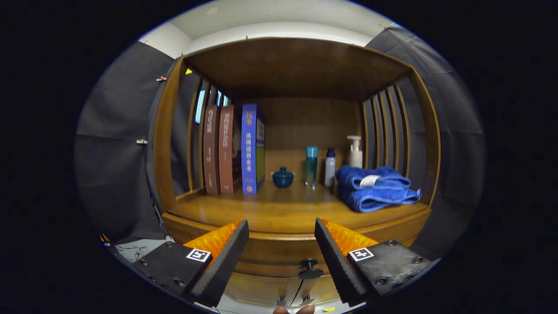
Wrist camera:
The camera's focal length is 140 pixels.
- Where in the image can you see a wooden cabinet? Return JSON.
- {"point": [168, 144]}
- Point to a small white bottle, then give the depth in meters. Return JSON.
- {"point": [330, 168], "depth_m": 0.421}
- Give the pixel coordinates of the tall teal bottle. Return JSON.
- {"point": [312, 167]}
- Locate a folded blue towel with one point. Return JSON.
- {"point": [375, 187]}
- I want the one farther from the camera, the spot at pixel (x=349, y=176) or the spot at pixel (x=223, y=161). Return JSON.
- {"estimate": "spot at pixel (x=223, y=161)"}
